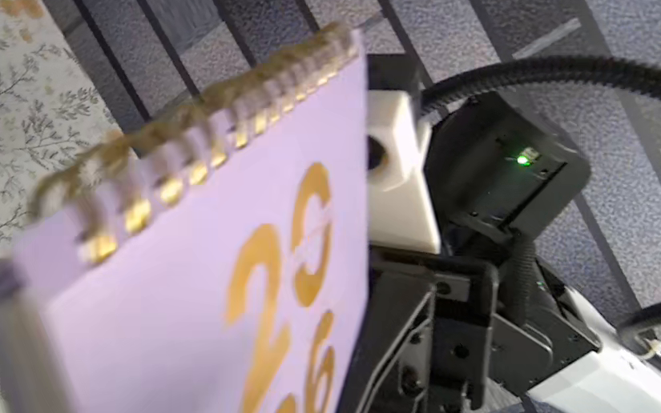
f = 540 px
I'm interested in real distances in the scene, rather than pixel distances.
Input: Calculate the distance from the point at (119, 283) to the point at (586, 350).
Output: About 12.9 in apart.
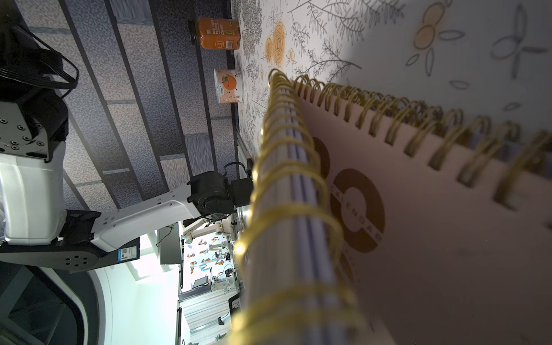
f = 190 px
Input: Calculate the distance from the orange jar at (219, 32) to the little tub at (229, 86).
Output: About 4.1 in apart.
